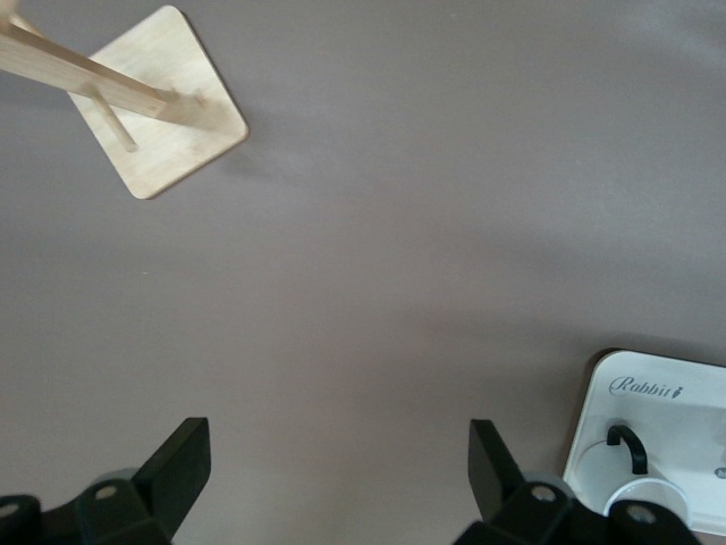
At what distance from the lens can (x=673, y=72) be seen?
476 mm

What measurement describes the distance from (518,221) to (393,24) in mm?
263

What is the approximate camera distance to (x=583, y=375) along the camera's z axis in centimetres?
54.5

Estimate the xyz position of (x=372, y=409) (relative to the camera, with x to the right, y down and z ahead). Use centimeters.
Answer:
(0.8, 17.0, 56.6)

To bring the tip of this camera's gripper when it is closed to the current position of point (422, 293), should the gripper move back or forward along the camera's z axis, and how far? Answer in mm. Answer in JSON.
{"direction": "forward", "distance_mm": 371}

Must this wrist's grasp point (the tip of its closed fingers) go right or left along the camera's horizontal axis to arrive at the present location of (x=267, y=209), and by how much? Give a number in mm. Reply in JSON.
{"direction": "left", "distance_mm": 109}

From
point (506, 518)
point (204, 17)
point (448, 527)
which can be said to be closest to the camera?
point (506, 518)

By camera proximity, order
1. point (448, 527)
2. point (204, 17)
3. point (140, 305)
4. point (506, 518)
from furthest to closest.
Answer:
point (448, 527)
point (140, 305)
point (204, 17)
point (506, 518)

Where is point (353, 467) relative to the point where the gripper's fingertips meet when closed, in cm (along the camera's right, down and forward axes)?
(-0.7, 19.0, 41.8)

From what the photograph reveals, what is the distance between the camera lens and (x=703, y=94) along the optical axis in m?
0.478

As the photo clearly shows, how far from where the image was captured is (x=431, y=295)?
535mm

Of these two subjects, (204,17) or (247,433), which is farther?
(247,433)

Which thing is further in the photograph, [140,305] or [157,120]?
[140,305]

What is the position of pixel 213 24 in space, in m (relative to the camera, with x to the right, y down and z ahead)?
(-0.172, -0.284, 0.490)

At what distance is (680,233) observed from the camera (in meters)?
0.508

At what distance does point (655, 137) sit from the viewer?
19.26 inches

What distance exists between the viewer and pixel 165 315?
0.556m

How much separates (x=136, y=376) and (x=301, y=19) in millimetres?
483

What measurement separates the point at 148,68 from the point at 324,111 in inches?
8.09

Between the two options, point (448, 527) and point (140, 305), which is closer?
point (140, 305)

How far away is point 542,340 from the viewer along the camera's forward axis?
539mm

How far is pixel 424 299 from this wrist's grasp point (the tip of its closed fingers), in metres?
0.383

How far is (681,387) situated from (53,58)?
0.725 metres

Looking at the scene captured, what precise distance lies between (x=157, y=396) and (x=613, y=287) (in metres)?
0.593

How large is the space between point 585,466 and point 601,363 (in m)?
0.130

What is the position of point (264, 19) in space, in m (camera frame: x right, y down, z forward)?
(-0.113, -0.287, 0.486)

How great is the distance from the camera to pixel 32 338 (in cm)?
57.1
